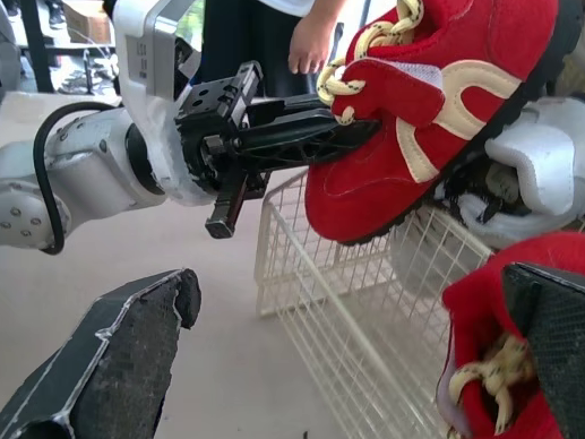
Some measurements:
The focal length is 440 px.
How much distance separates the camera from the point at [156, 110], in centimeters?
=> Approximately 22.6 centimeters
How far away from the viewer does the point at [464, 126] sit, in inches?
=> Approximately 7.4 inches
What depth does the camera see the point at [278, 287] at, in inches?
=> Approximately 14.6 inches
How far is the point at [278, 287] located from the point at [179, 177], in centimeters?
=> Approximately 15.8 centimeters
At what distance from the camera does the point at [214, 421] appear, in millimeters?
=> Approximately 278 millimeters
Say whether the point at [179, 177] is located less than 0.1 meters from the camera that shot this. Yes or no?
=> No
